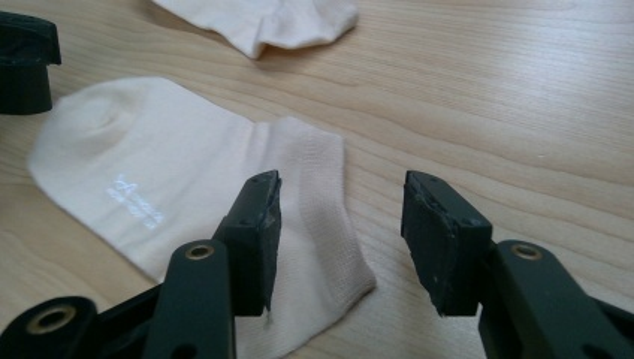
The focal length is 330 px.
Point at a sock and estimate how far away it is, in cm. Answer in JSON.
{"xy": [145, 157], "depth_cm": 16.2}
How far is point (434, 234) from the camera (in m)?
0.078
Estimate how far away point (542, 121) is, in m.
0.138
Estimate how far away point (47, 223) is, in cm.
14.9
